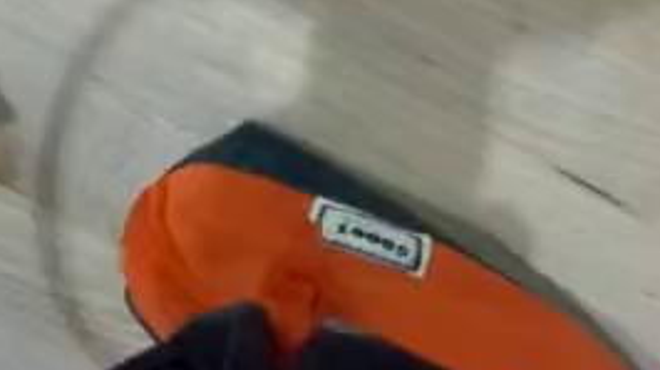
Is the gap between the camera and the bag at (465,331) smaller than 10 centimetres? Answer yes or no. No.
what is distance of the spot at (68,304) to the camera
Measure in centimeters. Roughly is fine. 31
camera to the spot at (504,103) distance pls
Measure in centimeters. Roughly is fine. 31
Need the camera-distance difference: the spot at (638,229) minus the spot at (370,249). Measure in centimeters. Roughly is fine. 5
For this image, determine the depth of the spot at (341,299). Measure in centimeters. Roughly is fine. 24
